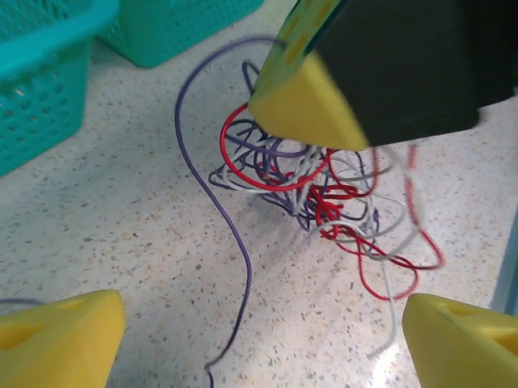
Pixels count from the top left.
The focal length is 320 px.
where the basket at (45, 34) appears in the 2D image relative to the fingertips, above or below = above
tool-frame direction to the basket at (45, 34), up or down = up
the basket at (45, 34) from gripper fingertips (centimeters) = 16
